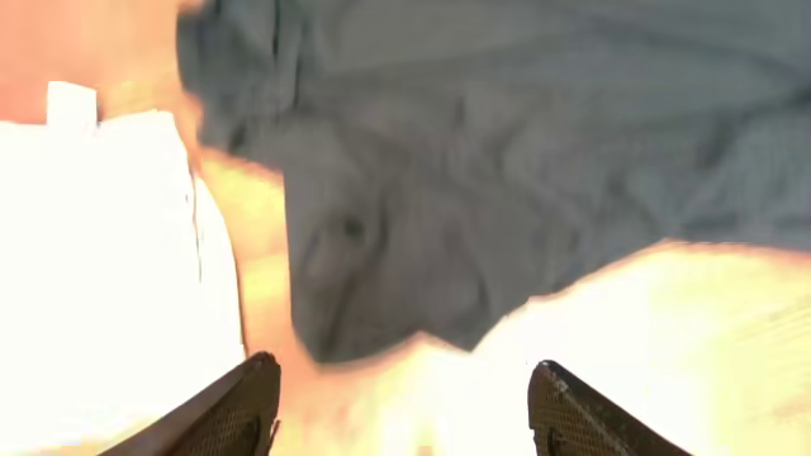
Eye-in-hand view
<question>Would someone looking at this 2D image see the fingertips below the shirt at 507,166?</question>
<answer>yes</answer>
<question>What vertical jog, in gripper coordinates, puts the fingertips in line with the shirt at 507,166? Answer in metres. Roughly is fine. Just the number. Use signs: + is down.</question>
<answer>0.05</answer>
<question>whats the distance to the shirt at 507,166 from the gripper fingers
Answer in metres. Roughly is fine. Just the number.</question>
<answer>0.34</answer>
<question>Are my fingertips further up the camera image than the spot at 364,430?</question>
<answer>yes</answer>
